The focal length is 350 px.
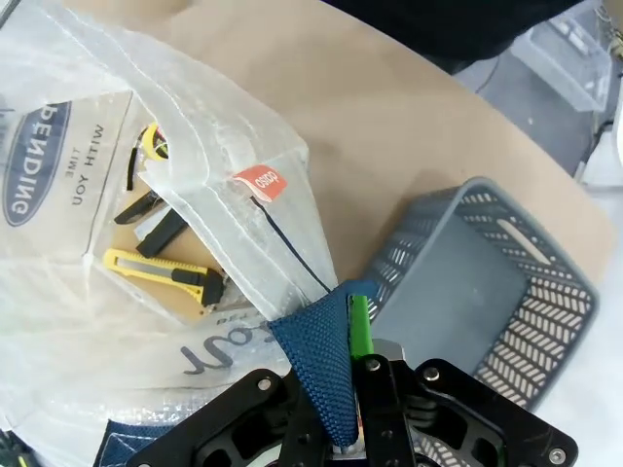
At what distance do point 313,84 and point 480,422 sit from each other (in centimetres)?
36.8

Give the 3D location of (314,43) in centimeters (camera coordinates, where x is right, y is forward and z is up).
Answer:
(0.3, 36.2, 22.6)

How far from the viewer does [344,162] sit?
37.8 centimetres

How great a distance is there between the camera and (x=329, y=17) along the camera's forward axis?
14.18 inches

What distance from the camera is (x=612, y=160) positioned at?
1.15 m

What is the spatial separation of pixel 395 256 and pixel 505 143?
0.23 metres

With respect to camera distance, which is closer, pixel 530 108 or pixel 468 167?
pixel 468 167

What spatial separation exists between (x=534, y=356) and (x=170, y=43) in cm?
55.3

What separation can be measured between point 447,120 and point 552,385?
0.32 metres

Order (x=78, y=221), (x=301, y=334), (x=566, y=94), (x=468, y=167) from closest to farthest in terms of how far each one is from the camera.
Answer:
(x=301, y=334), (x=78, y=221), (x=468, y=167), (x=566, y=94)

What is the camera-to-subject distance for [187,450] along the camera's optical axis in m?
0.07

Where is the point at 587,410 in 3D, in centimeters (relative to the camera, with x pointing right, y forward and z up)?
(48.6, 43.3, -30.0)

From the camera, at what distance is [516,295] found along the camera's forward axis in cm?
41.3

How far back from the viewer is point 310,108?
369mm

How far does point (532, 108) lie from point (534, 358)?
1.39 metres

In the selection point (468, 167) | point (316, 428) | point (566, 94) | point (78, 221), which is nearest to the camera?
point (316, 428)

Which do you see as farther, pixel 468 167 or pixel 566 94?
pixel 566 94

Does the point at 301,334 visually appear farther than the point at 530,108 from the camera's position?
No

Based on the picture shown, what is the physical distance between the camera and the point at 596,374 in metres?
0.42

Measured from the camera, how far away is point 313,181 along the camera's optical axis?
378mm

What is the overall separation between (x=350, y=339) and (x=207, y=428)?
0.181ft

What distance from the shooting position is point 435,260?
0.40m

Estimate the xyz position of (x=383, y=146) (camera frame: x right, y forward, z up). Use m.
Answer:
(0.079, 0.380, 0.105)
